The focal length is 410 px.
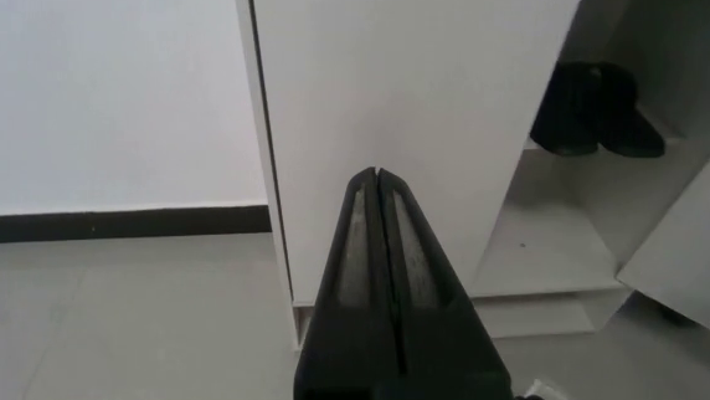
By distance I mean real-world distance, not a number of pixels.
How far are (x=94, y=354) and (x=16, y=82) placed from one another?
17.20 inches

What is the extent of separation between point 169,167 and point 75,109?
163 mm

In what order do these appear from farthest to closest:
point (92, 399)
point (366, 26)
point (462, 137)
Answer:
point (92, 399) → point (462, 137) → point (366, 26)

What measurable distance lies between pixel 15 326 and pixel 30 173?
0.264m

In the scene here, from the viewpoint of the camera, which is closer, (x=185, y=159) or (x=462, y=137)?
(x=462, y=137)

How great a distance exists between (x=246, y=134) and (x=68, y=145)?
0.974 feet

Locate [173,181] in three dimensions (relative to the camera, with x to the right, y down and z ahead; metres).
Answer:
(-0.331, -0.033, 0.729)

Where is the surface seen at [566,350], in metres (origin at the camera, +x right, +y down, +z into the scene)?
(0.353, 0.252, 0.685)

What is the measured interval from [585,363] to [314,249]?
518mm

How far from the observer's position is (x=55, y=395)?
1.961ft

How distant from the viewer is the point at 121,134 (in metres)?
0.655

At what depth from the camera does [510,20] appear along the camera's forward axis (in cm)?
31.1

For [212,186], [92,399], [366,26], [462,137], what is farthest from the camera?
[212,186]

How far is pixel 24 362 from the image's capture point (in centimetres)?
63.6

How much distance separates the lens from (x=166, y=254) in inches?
30.82

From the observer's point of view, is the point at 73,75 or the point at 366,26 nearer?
the point at 366,26

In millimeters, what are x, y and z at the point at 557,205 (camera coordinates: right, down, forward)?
(355, 10, 720)

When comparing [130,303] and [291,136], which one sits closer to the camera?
[291,136]

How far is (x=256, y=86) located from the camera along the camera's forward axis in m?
0.312

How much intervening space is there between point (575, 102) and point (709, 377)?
51.7 cm

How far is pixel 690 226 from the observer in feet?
1.654

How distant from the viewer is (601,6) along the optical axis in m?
0.602

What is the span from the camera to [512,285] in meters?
0.603
